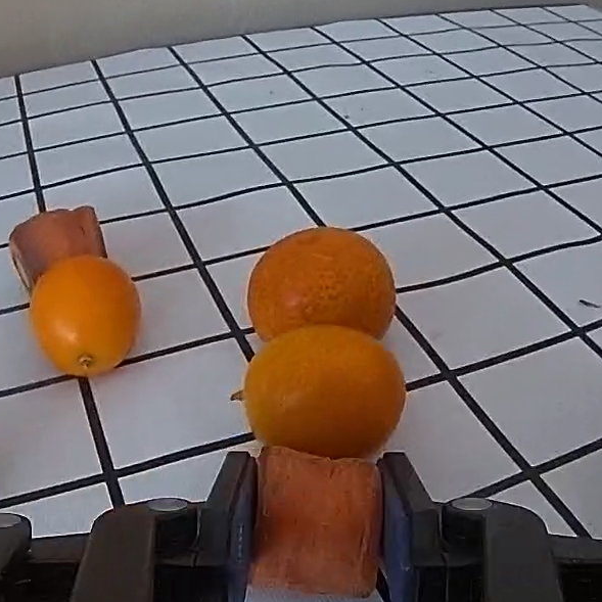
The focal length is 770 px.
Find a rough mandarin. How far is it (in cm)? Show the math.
Pixel: (321, 282)
Opposite edges: (247, 284), (393, 281)
Size in the image = sqrt((393 - 247)^2 + (284 - 281)^2) = 146 px
Actual size: about 3.9 cm
Depth = focal length * actual size / size in the image = 770 * 3.9 / 146 = 20.6 cm
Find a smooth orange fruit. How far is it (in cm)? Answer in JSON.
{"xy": [324, 392], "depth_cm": 16.7}
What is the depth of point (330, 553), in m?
0.123
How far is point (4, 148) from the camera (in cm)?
33.7
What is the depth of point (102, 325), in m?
0.199
